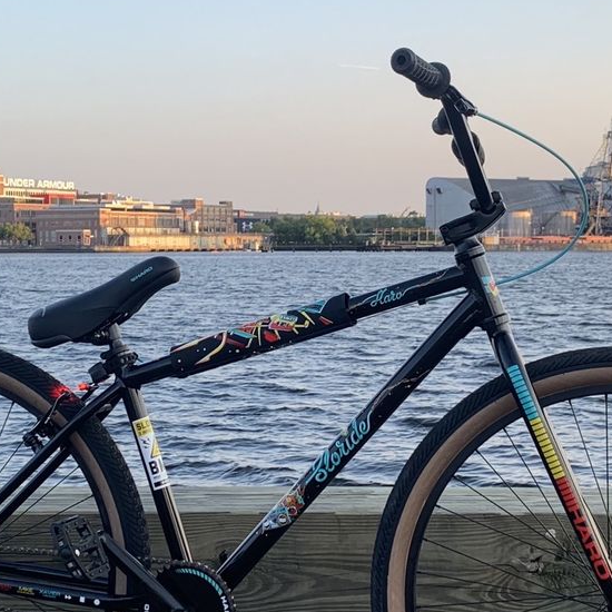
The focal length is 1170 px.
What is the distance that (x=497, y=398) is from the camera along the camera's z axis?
2433 mm

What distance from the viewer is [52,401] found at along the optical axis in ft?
9.09

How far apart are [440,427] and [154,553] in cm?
93

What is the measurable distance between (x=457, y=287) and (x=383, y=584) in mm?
646

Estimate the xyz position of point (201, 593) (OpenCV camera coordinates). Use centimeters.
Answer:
(-23, 65, 265)

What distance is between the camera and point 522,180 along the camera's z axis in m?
3.03

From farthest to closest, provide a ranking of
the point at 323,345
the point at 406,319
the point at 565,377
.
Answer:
the point at 406,319, the point at 323,345, the point at 565,377

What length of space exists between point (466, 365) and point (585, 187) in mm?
22690

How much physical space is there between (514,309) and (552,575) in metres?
45.6

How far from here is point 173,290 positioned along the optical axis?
67.8 m

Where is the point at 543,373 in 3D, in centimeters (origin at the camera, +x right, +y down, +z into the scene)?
(50, 14, 243)

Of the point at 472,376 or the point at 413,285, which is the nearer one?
the point at 413,285

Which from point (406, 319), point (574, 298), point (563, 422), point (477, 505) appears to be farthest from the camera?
point (574, 298)

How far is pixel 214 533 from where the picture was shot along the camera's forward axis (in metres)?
2.92

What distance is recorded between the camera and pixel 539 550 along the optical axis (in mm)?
2830

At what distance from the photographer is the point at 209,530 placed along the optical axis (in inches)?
115

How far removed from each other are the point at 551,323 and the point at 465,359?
11.6 m

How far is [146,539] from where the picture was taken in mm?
2720

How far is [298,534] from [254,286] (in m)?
68.2

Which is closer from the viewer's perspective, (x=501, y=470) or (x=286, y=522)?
(x=286, y=522)

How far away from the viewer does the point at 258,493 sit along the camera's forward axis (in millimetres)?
3097

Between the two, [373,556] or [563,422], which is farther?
[563,422]

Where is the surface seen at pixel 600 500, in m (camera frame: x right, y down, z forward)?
(0.77, 0.51, 3.04)
